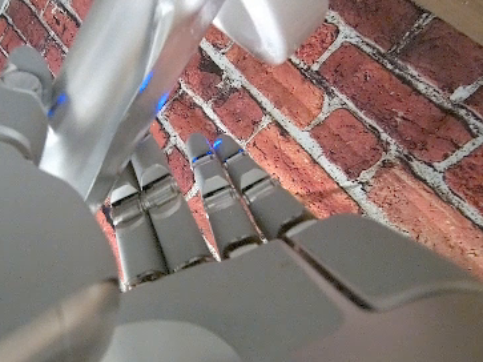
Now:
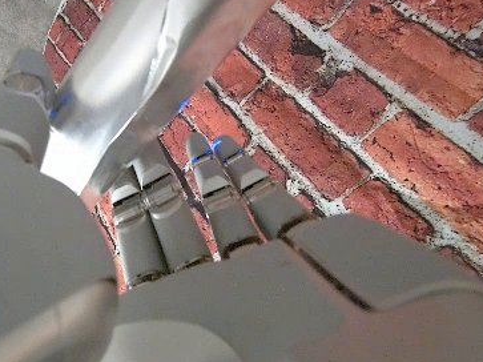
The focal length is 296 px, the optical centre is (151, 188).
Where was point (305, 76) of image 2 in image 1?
[209, 90]
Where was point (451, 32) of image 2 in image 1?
[302, 64]
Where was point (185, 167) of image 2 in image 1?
hidden
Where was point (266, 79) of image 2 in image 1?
[182, 90]
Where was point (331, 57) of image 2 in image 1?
[227, 76]
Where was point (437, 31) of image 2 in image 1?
[294, 62]
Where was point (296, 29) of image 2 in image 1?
[202, 50]
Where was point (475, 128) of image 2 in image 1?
[314, 136]
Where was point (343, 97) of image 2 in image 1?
[235, 109]
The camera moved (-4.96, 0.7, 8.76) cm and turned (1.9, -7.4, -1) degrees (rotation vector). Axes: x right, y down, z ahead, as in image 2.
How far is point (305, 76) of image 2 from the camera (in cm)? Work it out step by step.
In image 1: (209, 90)
Lens distortion: small, but non-square pixels can throw off triangulation
Depth ~ 42.6 cm
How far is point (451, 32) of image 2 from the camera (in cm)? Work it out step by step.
In image 1: (302, 64)
Lens distortion: small, but non-square pixels can throw off triangulation
Depth ~ 33.2 cm
